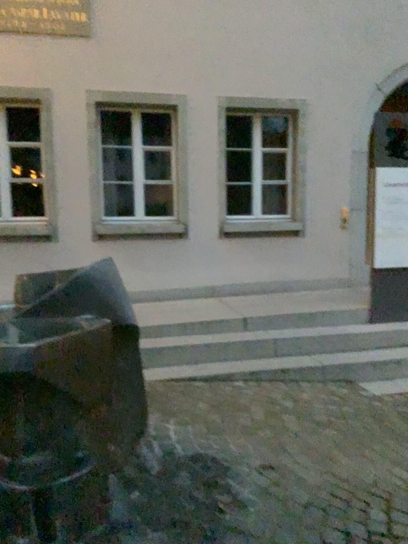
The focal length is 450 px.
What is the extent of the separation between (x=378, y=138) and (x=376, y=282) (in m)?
1.40

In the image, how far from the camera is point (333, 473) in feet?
7.82

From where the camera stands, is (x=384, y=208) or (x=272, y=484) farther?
(x=384, y=208)

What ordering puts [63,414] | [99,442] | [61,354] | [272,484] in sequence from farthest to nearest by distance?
[272,484]
[99,442]
[63,414]
[61,354]

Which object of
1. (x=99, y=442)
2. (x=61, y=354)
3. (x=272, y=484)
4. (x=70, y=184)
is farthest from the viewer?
(x=70, y=184)

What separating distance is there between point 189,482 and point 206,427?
629 mm

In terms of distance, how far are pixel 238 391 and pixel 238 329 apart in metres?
0.90

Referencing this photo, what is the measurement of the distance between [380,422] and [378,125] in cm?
281

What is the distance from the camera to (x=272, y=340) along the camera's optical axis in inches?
162

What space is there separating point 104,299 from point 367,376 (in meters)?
2.62

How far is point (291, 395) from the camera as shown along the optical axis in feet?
11.0

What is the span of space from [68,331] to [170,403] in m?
1.36

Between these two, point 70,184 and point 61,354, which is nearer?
point 61,354

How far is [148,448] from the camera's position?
2451 millimetres

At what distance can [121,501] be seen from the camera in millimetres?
1976

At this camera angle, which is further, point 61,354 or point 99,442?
point 99,442

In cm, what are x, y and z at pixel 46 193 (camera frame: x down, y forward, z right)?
(-80, 499, -172)

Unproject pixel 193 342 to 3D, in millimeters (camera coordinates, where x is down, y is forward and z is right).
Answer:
(653, 3895, -84)

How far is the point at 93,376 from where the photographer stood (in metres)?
1.92

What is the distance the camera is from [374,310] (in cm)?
446

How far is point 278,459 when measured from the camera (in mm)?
2480

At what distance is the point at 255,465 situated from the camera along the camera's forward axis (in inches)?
94.1

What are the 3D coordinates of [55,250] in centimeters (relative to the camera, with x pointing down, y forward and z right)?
(-17, 495, -161)
